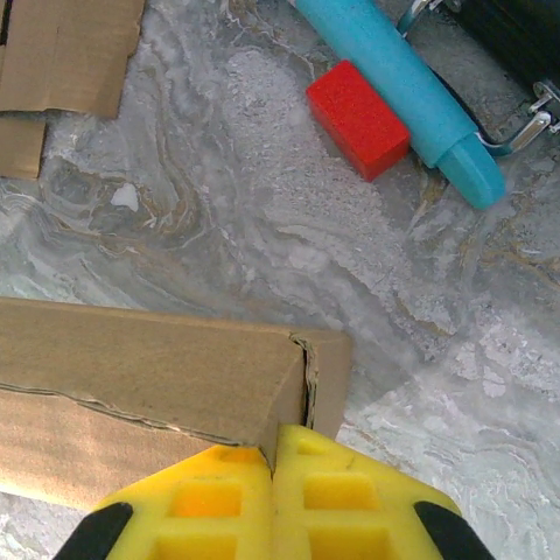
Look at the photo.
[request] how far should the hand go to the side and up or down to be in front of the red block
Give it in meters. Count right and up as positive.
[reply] 0.058, 0.036
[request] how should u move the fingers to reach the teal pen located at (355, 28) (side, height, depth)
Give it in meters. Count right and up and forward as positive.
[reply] 0.049, 0.092, 0.220
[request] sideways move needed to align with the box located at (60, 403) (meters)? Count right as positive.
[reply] -0.053
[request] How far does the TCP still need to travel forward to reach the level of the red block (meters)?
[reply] 0.188
